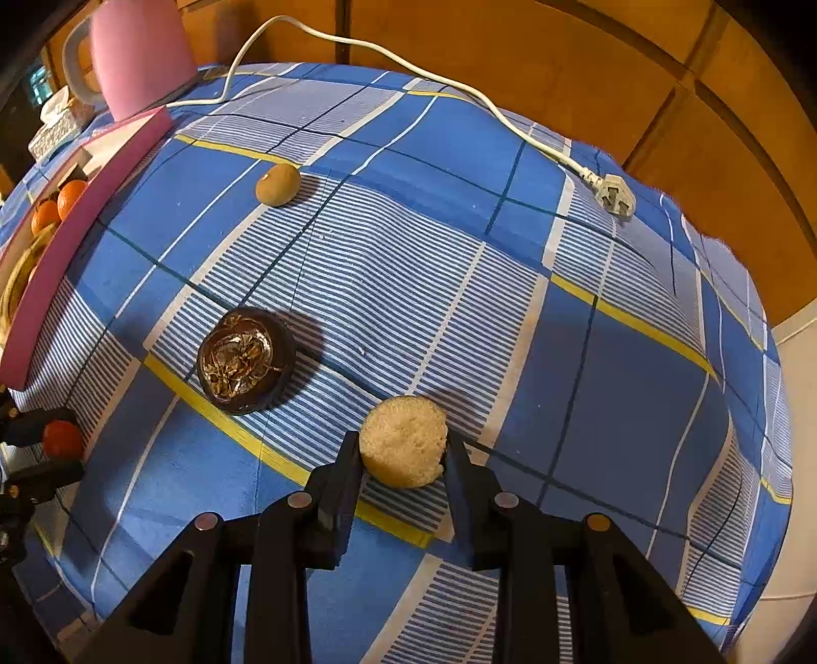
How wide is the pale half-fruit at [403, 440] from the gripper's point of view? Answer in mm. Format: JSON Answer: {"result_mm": 31}
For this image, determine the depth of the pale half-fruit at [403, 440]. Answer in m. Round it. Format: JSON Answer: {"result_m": 0.10}
